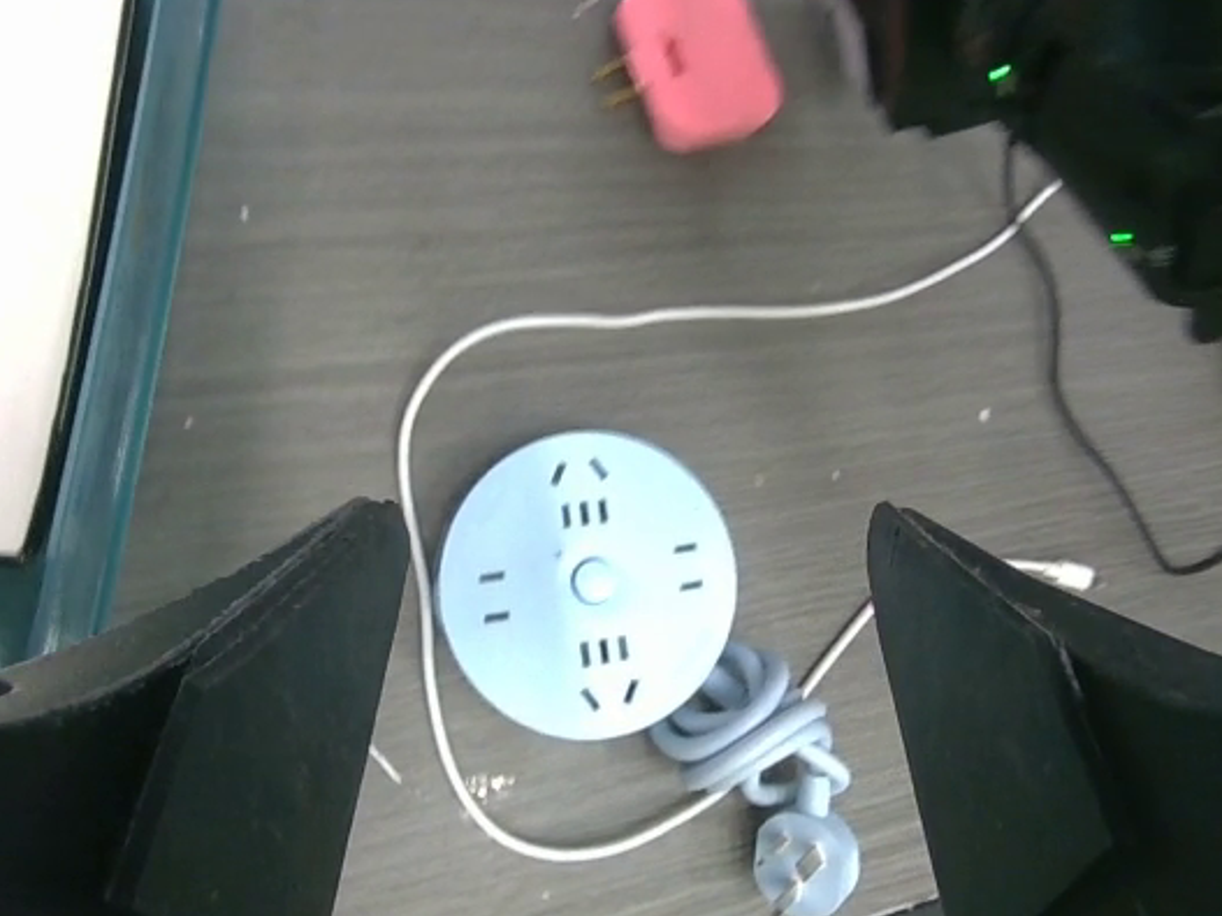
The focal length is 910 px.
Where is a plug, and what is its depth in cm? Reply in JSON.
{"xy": [805, 868], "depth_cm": 31.1}
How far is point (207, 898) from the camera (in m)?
0.083
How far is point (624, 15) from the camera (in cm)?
34.5
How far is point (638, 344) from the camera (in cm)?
34.9
